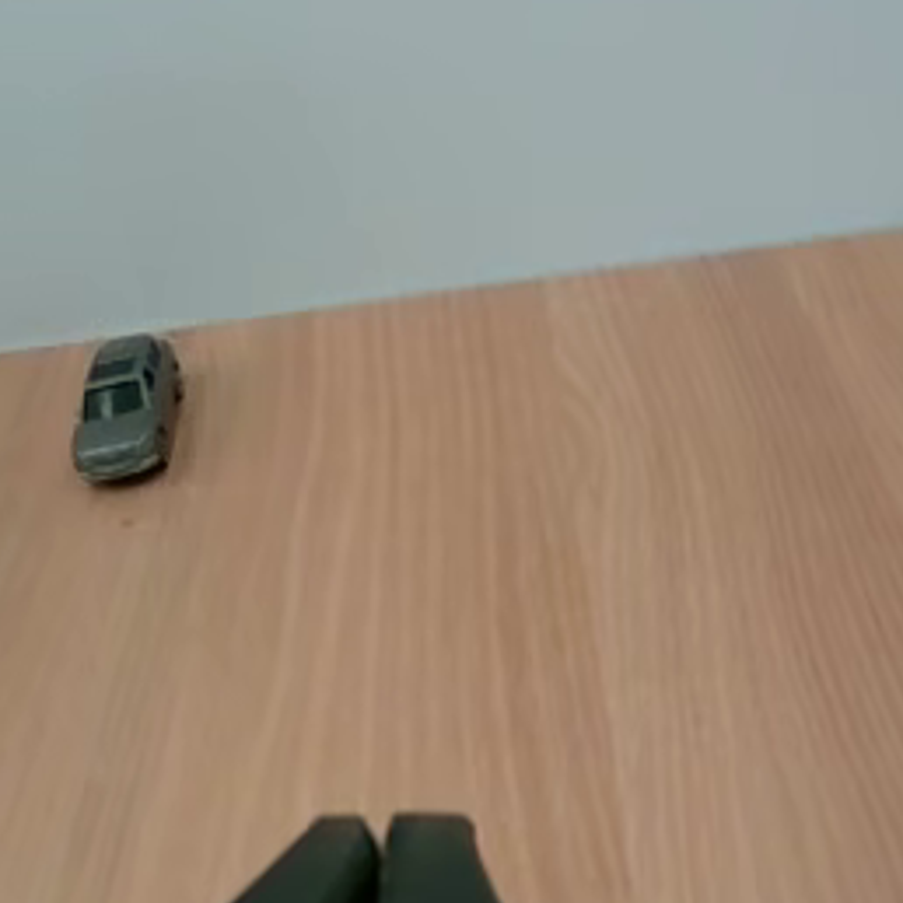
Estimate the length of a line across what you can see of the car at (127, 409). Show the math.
Actual size: about 2.8 cm
Opposite edges: (84, 401), (177, 420)
Size in the image = sqrt((177 - 84)^2 + (420 - 401)^2) = 95 px
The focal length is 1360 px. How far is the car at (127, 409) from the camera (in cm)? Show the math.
Distance from the camera = focal length * actual size / size in the image = 1360 * 2.8 / 95 = 40.1 cm
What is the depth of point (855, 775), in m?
0.282
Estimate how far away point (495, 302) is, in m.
0.474
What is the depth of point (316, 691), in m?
0.323
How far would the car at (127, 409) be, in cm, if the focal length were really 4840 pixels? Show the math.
Distance from the camera = focal length * actual size / size in the image = 4840 * 2.8 / 95 = 142.7 cm
